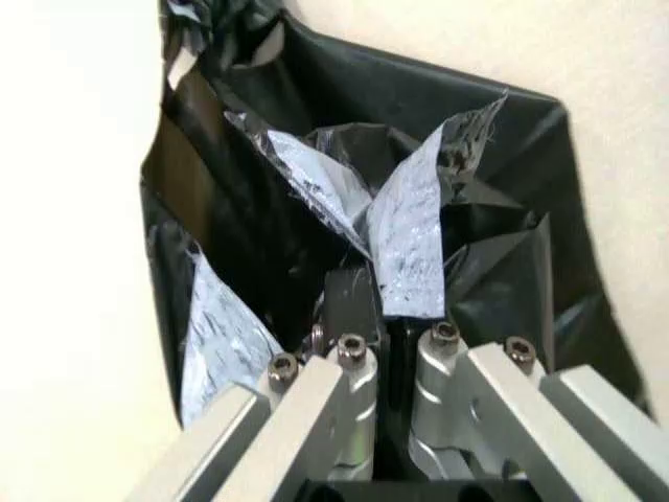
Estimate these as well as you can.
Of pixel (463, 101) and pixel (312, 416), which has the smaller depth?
pixel (312, 416)
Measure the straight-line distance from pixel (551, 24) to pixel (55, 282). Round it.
40 cm
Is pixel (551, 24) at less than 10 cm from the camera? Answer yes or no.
no
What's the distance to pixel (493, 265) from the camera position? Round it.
14 cm
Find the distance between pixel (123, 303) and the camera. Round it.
29 cm
